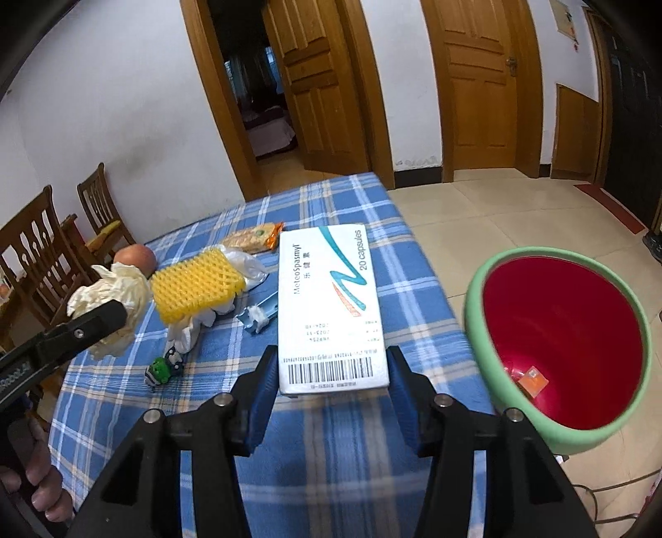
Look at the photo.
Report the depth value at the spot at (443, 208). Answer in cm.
130.3 centimeters
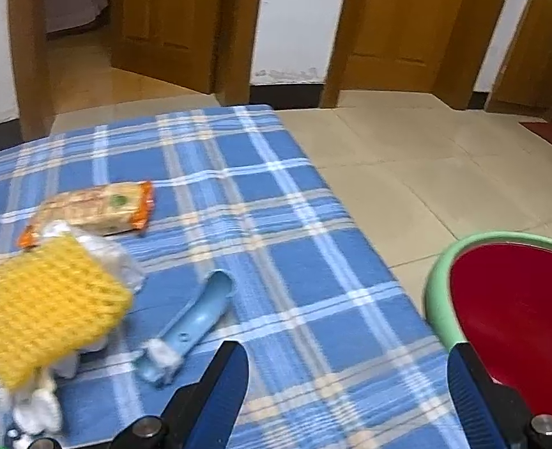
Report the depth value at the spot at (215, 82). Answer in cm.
176.2 centimeters
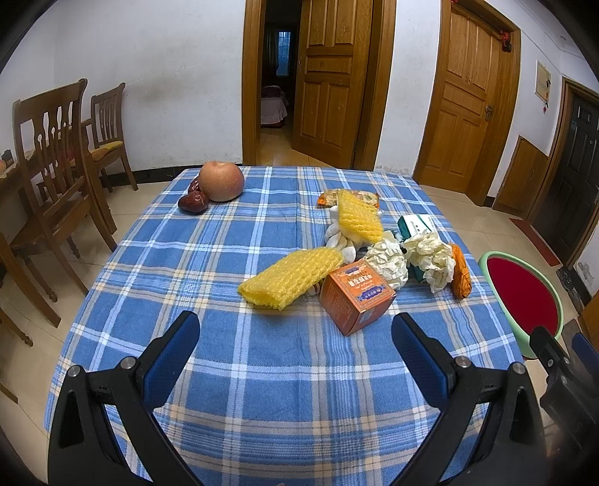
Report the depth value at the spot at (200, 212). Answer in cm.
33.6 centimeters
